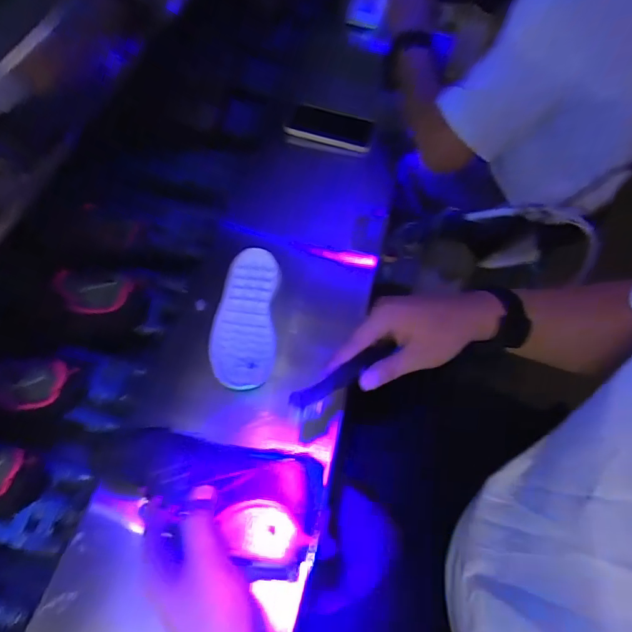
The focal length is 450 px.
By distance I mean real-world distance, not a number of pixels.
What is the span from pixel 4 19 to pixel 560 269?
41.64 inches

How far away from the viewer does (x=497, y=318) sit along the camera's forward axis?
43.1 cm

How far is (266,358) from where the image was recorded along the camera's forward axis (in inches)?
22.34

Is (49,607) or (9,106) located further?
(9,106)

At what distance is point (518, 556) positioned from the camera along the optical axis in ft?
1.274

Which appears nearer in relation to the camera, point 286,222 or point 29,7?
point 29,7

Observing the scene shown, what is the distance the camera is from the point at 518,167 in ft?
2.329

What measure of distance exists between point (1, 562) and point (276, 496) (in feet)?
1.225

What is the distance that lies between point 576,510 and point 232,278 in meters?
0.467

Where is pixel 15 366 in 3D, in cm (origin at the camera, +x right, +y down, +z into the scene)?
(-36.3, 6.1, 54.7)

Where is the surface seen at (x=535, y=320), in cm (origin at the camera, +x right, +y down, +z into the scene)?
(21.5, 0.5, 44.2)

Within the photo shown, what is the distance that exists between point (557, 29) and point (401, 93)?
0.270 meters

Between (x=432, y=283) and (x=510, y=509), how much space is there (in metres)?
0.391

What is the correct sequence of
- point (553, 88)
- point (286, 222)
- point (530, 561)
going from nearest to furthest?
point (530, 561) < point (553, 88) < point (286, 222)

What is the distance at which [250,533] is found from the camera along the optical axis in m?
0.327

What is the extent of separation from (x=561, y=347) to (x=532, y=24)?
1.338ft

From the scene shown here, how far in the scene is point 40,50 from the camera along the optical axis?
2.123 ft

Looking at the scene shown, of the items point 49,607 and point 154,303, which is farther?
point 154,303

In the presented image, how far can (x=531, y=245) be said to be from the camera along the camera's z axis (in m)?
0.931

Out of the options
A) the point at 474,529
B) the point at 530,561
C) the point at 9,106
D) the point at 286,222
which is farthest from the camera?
the point at 286,222

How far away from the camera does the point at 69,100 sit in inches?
27.33

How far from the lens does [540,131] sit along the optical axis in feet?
2.148

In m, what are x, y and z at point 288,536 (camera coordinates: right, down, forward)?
(-0.019, 0.158, 0.323)
